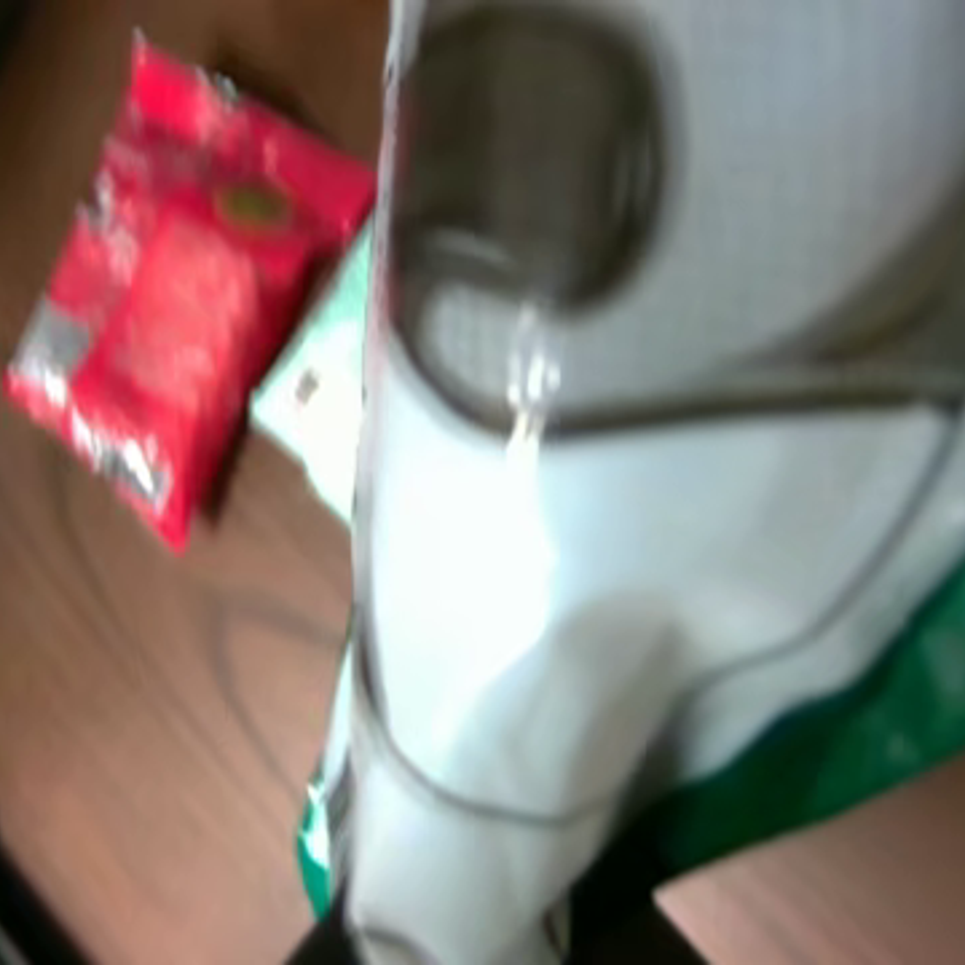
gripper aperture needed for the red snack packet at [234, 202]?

Roughly 9.3 centimeters.

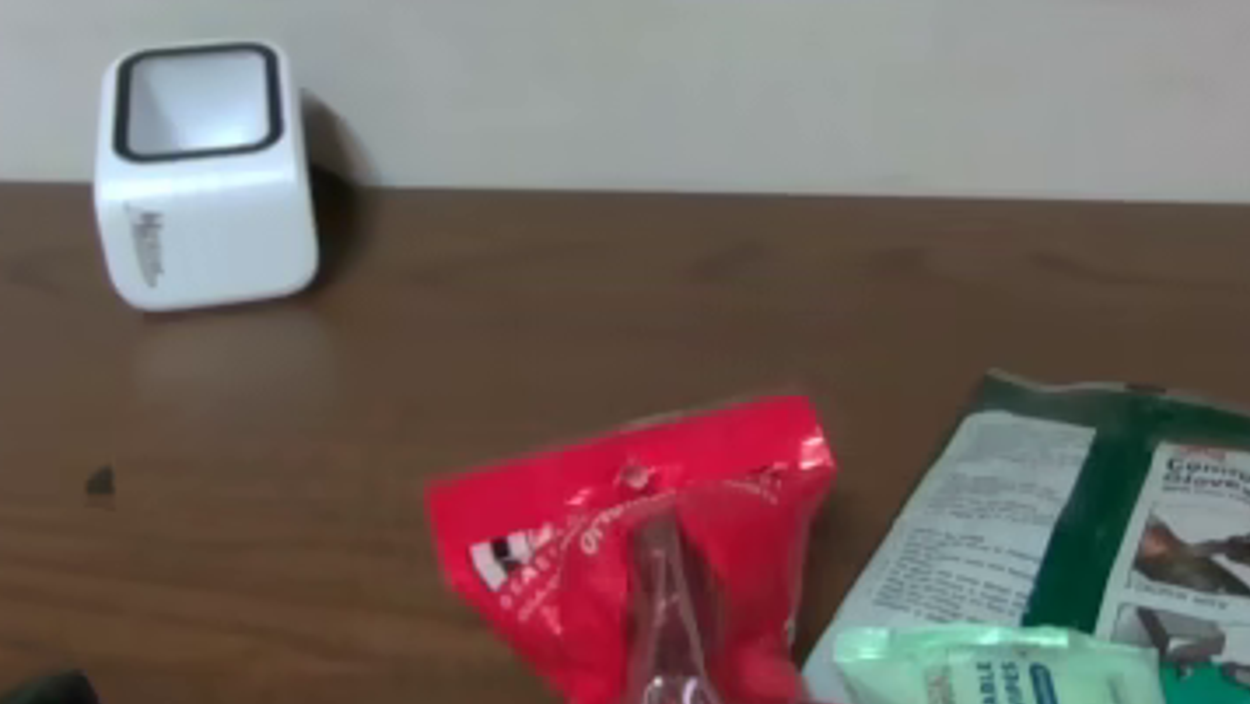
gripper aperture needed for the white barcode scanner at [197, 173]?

Roughly 8.4 centimeters.

